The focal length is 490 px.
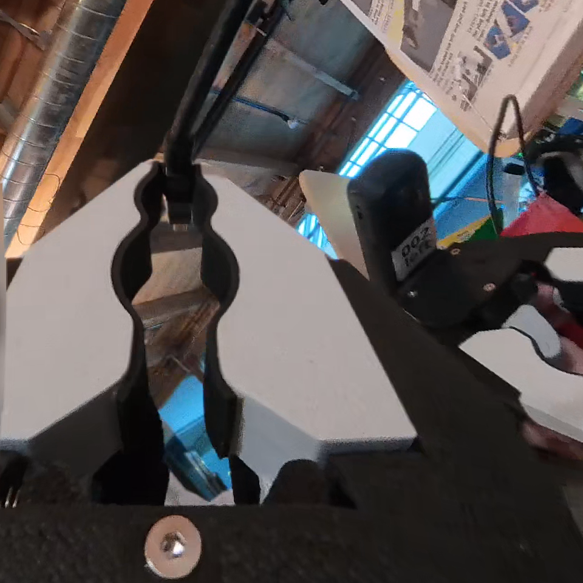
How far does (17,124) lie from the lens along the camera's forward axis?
84.63 inches

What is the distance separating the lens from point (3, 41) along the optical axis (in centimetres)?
236.0

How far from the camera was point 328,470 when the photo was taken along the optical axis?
6.9 cm

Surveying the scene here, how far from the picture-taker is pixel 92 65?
6.782ft

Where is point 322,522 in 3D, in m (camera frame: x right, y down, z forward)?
(0.002, 0.024, 0.059)

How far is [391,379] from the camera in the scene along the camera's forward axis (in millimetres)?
80

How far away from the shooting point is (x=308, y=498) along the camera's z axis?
0.064 metres

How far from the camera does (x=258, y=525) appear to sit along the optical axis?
5.7cm

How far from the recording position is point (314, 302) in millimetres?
90

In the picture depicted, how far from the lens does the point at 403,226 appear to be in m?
0.304
